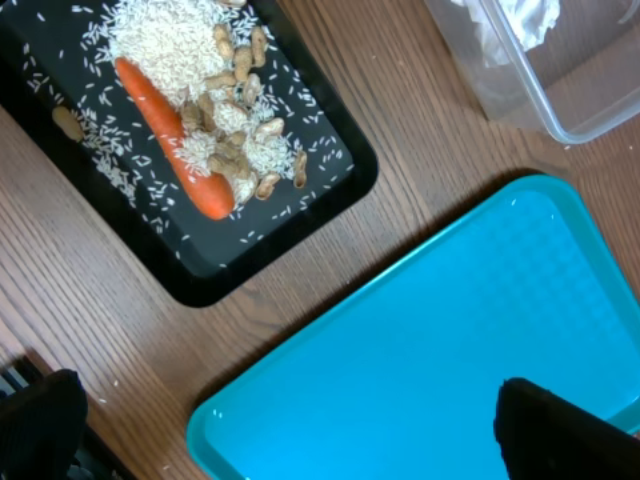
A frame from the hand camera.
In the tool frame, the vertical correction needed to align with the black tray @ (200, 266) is 0.107 m down.
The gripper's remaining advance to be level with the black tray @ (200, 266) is 0.248 m.
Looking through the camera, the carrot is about 0.323 m away.
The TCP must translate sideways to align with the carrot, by 0.062 m to the left.
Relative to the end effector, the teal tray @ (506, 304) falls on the right.
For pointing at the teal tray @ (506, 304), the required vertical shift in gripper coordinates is down.
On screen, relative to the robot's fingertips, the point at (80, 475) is lower.
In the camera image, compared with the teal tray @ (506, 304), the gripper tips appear lower.
